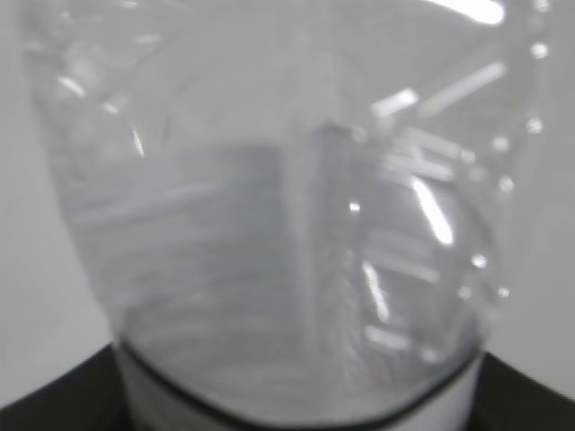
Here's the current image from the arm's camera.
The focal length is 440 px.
Question: I'd like the distance from the camera to the point at (43, 39).
a) 30.9 cm
b) 127.2 cm
c) 62.7 cm
d) 15.2 cm
Answer: a

Question: I'd like the distance from the camera to the point at (9, 319).
a) 27.7 cm
b) 13.4 cm
Answer: a

Question: I'd like the distance from the camera to the point at (7, 205).
a) 125.8 cm
b) 12.9 cm
c) 58.9 cm
d) 27.5 cm
Answer: d

Question: I'd like the distance from the camera to the point at (39, 153).
a) 30.1 cm
b) 52.5 cm
c) 91.6 cm
d) 159.9 cm
Answer: a

